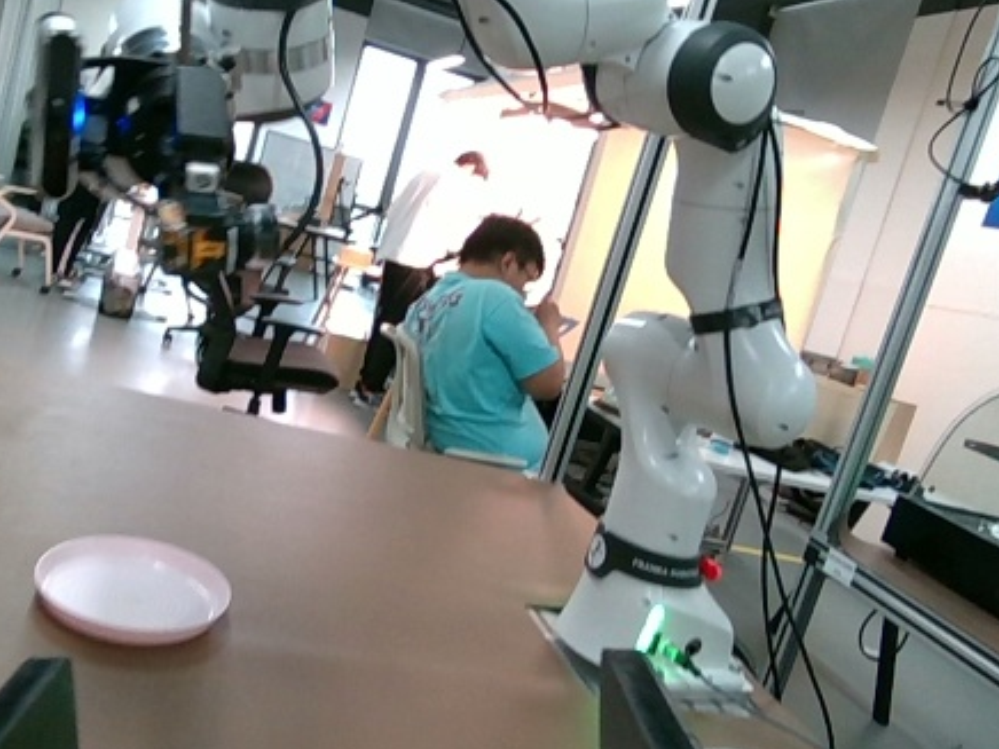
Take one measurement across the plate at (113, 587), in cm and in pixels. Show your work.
True size ≈ 17.7 cm
Opposite edges: (37, 590), (230, 590)
Size in pixels = 230 − 37 = 193 px
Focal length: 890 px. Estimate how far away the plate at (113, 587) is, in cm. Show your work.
Depth = focal length × true size / size in pixels = 890 × 17.7 / 193 = 81.6 cm
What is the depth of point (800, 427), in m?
0.88
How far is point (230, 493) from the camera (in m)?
1.17
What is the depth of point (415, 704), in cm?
80.2
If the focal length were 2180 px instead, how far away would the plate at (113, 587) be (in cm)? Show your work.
Depth = focal length × true size / size in pixels = 2180 × 17.7 / 193 = 199.9 cm
